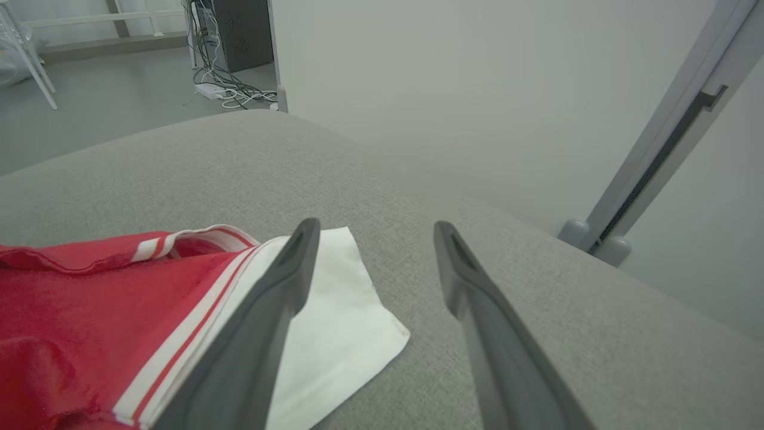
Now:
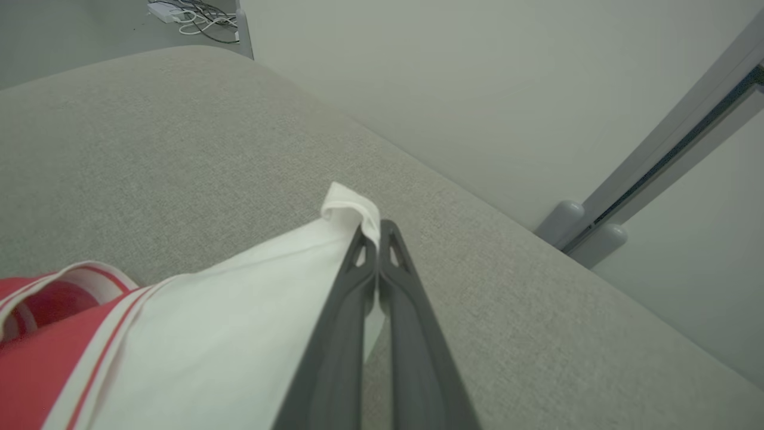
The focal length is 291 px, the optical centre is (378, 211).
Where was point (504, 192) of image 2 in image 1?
[516, 217]
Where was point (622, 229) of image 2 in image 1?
[625, 240]
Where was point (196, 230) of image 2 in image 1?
[292, 217]
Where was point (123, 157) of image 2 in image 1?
[230, 175]
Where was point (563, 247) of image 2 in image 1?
hidden
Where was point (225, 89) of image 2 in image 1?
[292, 135]
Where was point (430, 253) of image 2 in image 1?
[461, 233]
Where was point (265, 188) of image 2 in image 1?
[334, 193]
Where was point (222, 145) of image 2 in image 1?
[298, 168]
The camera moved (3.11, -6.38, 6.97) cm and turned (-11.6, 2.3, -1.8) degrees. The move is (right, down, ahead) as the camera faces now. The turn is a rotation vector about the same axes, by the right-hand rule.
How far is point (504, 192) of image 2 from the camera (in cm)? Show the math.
Same point in image 1: (516, 217)
Lens distortion: small
With the camera's turn undone = (516, 217) rotated by (11.6, -2.3, 1.8) degrees = (505, 162)
Disparity in y = 162 − 192 = -30 px
Pixels from centre = 162 − 211 = -49 px
Depth = (focal length × move down − pixels from centre × move ahead) ÷ disparity = (291 × (-6.38) − (-49) × 6.97) ÷ (-30) = (-1856.58 − (-341.53)) ÷ (-30) = -1515.05 ÷ (-30) = 50.5 cm
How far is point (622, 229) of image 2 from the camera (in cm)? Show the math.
Same point in image 1: (625, 240)
Lens distortion: small
With the camera's turn undone = (625, 240) rotated by (11.6, -2.3, 1.8) degrees = (605, 188)
Disparity in y = 188 − 229 = -41 px
Pixels from centre = 188 − 211 = -23 px
Depth = (focal length × move down − pixels from centre × move ahead) ÷ disparity = (291 × (-6.38) − (-23) × 6.97) ÷ (-41) = (-1856.58 − (-160.31)) ÷ (-41) = -1696.27 ÷ (-41) = 41.4 cm
